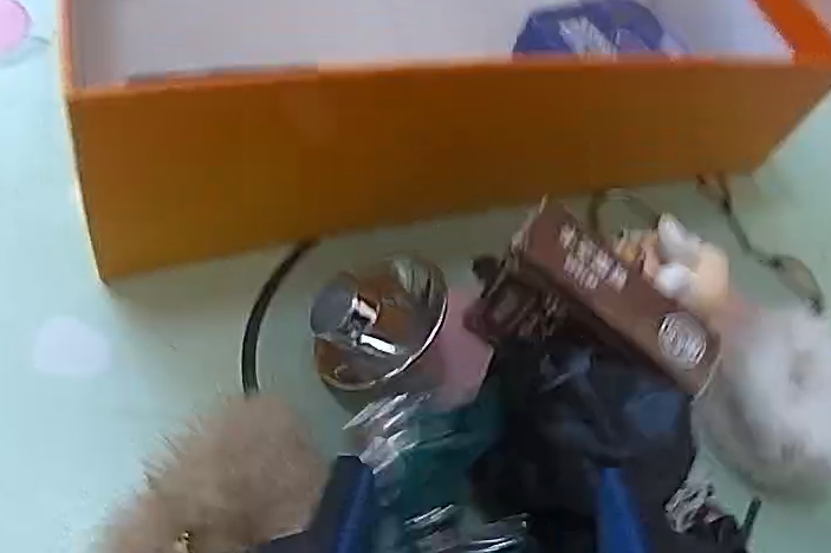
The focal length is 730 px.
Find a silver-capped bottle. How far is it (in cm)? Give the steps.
Location: (377, 320)
Edges: (312, 352), (447, 313)
Span in the image = sqrt((447 - 312)^2 + (352 - 313)^2) = 141 px
Physical span ≈ 3.3 cm
Depth = focal length * physical span / span in the image = 730 * 3.3 / 141 = 17.1 cm
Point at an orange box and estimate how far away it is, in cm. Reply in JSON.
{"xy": [430, 143], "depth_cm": 16.8}
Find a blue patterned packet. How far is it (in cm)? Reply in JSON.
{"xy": [596, 31], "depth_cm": 24.6}
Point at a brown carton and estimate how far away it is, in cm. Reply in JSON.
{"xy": [608, 297], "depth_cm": 16.2}
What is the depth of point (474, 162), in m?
0.184
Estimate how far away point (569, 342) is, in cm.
15.7
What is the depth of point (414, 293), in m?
0.172
